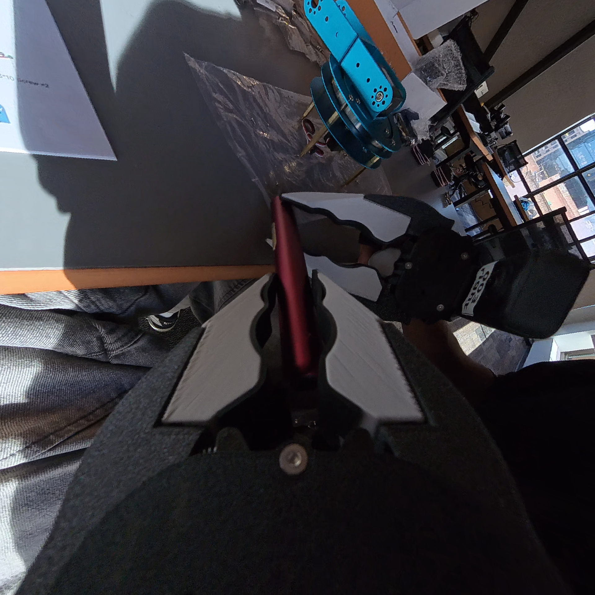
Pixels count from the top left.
Q: Distance of the spot at x=388, y=58 from the lens, in inches?
A: 18.9
Q: Distance of the spot at x=118, y=347 from the lens, in inches?
A: 7.2
Q: Distance of the spot at x=57, y=410 from the lens, in inches?
A: 6.5
Q: Distance of the spot at x=511, y=12 from the lens, in inches?
A: 177.8
Q: Distance of the spot at x=165, y=170 from the lens, in inches?
A: 6.9
Q: Distance of the spot at x=396, y=114 from the lens, in inches?
A: 22.4
Q: How far into the scene is the spot at x=311, y=351, counting from the camera, in inches?
A: 4.6
